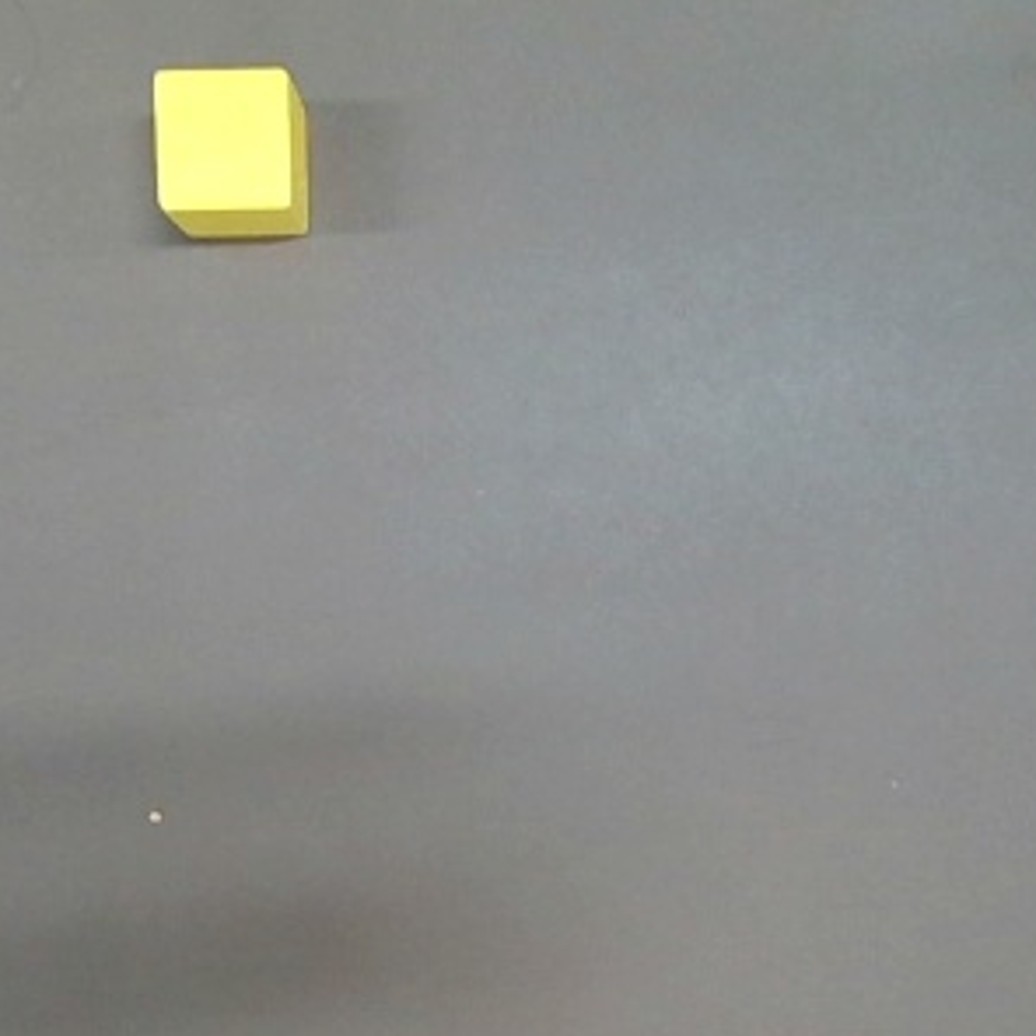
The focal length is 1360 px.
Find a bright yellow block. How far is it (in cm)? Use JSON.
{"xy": [229, 120], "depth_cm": 47.8}
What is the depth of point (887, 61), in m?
0.521
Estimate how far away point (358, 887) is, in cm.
57.0
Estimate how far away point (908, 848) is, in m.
0.563
